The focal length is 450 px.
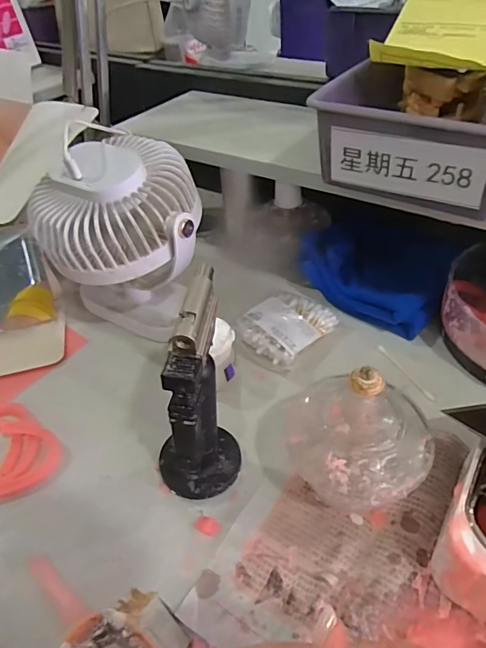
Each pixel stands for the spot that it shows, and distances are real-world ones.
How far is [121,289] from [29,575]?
0.279m

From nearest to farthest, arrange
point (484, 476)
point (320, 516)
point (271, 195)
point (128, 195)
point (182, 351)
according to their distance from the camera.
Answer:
point (182, 351)
point (484, 476)
point (320, 516)
point (128, 195)
point (271, 195)

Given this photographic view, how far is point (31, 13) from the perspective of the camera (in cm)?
87.5

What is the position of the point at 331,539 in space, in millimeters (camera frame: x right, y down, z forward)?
(58, 142, 297)

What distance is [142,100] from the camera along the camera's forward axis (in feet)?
2.220

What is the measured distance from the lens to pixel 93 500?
327mm

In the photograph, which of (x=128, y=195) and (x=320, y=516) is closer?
(x=320, y=516)

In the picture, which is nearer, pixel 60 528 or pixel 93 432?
pixel 60 528

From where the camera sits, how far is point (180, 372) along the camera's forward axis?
0.241 meters

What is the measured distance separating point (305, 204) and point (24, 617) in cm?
43.8

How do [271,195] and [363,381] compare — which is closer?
[363,381]

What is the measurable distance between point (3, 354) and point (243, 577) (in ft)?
1.021

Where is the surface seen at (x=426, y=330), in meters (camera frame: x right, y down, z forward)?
(0.178, 0.006, 0.437)

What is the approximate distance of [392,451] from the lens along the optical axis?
27.5 centimetres

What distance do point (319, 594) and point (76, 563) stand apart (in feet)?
0.524

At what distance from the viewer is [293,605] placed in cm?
27.2

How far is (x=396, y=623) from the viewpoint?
26.0 cm

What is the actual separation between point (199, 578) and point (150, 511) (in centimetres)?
5.9

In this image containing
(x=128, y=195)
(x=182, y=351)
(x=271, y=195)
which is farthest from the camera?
(x=271, y=195)

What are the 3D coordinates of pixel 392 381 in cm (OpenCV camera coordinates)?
(13.1, 5.0, 39.2)

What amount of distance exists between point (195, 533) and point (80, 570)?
7.8cm

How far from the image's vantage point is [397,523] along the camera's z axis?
0.300m

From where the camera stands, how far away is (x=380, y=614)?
262 mm
